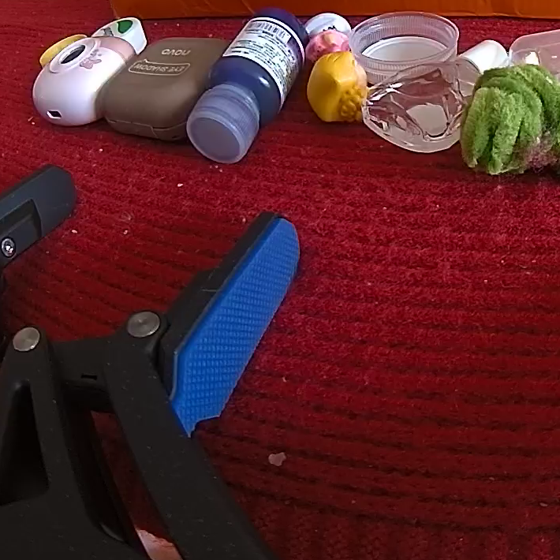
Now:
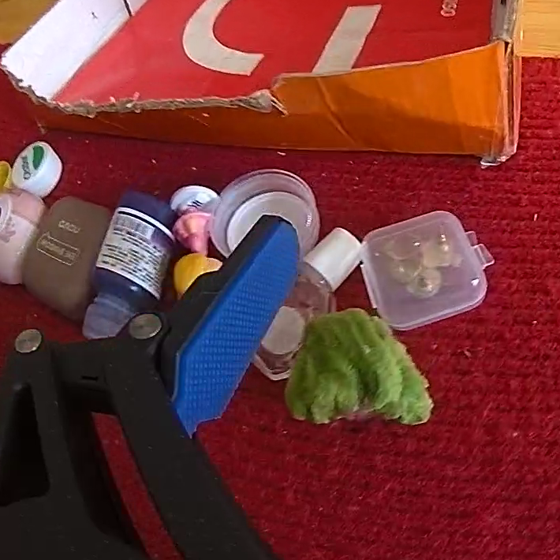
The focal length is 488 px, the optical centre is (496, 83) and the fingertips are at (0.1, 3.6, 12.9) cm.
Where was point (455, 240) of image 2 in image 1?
out of view
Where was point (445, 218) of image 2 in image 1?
out of view
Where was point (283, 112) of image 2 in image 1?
out of view
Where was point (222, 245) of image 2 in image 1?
[362, 59]
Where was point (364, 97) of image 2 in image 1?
out of view
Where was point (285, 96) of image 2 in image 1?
out of view
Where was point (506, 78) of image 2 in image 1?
out of view
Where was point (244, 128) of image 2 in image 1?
out of view
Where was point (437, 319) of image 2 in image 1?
out of view
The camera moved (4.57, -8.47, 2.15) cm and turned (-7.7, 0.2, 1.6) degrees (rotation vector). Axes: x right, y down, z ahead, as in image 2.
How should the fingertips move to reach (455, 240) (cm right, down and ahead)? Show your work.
In image 1: out of view, so can't triangulate
Depth by eye ≈ 14.5 cm
Right of the camera ≈ -1.3 cm
Down from the camera ≈ 4.9 cm
From the fingertips = (right, down, depth) − fingertips = (-1.3, 4.9, 14.5) − (0.1, 3.6, 12.9) = (-1.4, 1.3, 1.6) cm
Would closing now pinch that exact spot? maybe
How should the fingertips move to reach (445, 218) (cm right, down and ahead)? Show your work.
In image 1: out of view, so can't triangulate
Depth by eye ≈ 15.0 cm
Right of the camera ≈ -1.6 cm
Down from the camera ≈ 4.3 cm
From the fingertips = (right, down, depth) − fingertips = (-1.6, 4.3, 15.0) − (0.1, 3.6, 12.9) = (-1.7, 0.7, 2.1) cm
Would closing now pinch that exact spot? no
